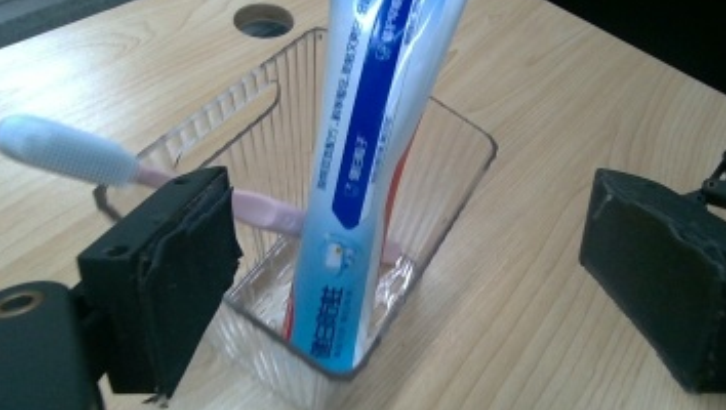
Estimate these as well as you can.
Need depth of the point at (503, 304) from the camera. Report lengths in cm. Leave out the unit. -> 25
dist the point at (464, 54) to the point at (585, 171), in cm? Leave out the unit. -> 14
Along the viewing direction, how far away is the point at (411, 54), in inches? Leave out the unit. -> 6
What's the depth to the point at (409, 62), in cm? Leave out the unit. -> 15
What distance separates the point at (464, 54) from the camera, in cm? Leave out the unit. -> 38
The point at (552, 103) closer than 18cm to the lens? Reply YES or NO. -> NO
